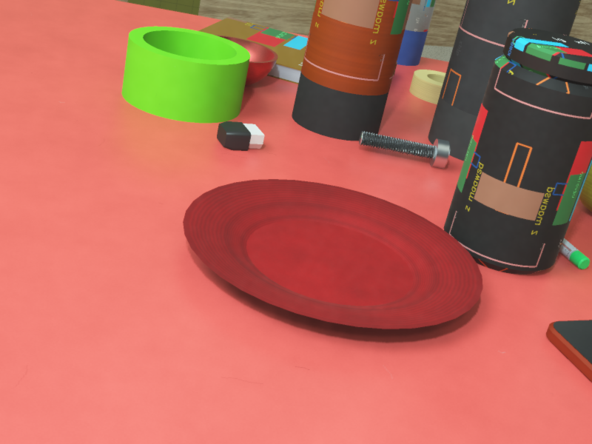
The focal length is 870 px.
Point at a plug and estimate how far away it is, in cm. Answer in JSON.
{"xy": [240, 136], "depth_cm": 63.8}
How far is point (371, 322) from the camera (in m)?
0.43
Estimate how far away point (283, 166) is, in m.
0.64
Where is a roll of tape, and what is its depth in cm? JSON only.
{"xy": [184, 77], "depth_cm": 66.2}
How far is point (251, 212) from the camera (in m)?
0.53
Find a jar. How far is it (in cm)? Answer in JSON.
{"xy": [526, 154], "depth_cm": 51.1}
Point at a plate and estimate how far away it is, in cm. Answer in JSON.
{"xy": [332, 254], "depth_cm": 51.4}
